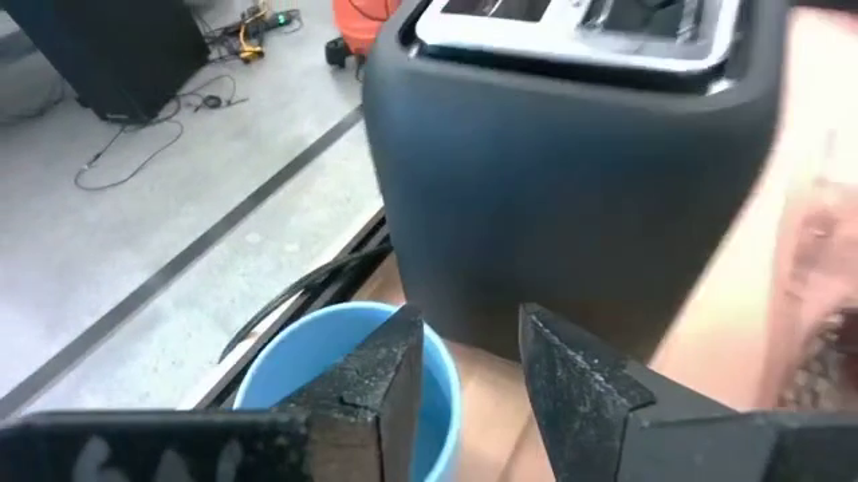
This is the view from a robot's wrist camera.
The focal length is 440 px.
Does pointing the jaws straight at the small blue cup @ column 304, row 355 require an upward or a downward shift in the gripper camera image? Needs to go down.
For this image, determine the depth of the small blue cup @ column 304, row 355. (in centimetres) Somewhere near 17.0 cm.
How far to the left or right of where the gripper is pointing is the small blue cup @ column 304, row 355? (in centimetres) 6.1 cm left, more or less.
